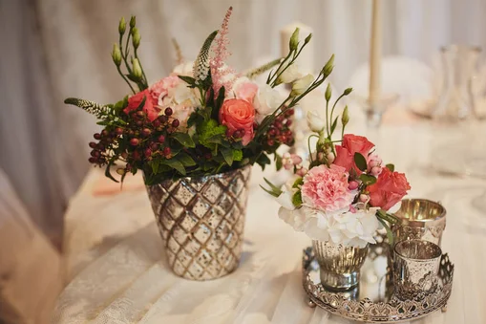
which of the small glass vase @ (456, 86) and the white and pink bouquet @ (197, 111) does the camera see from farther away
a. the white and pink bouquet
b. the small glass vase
b
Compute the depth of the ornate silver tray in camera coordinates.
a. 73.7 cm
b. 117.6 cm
b
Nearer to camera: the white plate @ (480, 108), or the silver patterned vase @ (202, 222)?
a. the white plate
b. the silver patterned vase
b
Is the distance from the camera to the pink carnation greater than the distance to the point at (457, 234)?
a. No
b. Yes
a
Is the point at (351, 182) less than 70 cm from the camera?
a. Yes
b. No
b
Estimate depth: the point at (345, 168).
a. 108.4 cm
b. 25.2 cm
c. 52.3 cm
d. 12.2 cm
a
